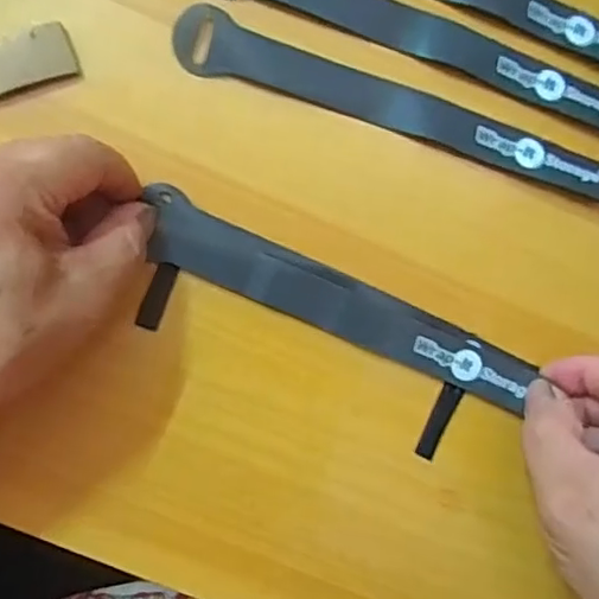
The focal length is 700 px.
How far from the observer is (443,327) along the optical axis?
304 mm

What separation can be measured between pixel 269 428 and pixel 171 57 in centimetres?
16.1

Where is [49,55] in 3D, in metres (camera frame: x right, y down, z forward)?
(-0.101, -0.099, 0.286)

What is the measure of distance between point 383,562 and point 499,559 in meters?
0.052

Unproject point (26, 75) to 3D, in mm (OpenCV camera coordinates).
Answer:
(-110, -91, 286)

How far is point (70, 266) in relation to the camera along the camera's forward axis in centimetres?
23.8

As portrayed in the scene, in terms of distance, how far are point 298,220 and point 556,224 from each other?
112 mm

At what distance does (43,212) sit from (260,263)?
3.83 inches

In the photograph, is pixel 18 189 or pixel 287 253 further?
pixel 287 253

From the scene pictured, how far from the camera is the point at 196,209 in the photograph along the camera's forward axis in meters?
0.294

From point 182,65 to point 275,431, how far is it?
0.158m

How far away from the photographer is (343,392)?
11.99 inches

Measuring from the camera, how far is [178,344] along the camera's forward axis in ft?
0.977

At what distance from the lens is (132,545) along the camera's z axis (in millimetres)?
301

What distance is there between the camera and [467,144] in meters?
0.299

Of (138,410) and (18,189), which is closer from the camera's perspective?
(18,189)

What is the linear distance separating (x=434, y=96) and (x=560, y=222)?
77 millimetres

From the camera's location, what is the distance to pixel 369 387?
30.5cm

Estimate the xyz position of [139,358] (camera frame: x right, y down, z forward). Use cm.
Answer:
(-6.8, 2.5, 29.6)

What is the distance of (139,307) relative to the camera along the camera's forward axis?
295mm
